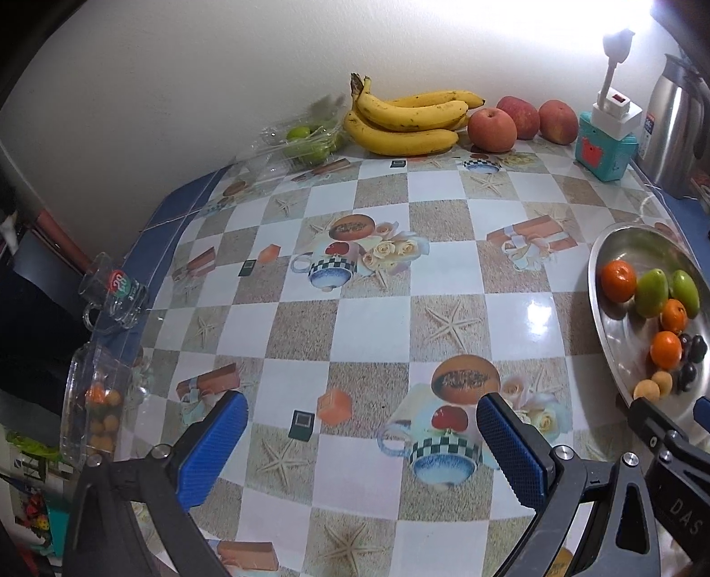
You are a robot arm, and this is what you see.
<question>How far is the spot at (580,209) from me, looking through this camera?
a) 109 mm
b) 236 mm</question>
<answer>b)</answer>
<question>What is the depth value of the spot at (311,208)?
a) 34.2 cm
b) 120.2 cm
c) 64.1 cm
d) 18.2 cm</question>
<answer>a)</answer>
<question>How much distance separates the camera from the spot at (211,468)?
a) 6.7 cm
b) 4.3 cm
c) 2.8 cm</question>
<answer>a)</answer>
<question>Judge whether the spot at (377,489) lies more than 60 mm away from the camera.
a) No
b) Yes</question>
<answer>b)</answer>
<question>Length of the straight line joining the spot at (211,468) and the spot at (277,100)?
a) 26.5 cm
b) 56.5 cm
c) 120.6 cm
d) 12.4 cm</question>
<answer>b)</answer>
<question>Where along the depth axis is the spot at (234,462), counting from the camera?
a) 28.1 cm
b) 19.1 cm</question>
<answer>b)</answer>
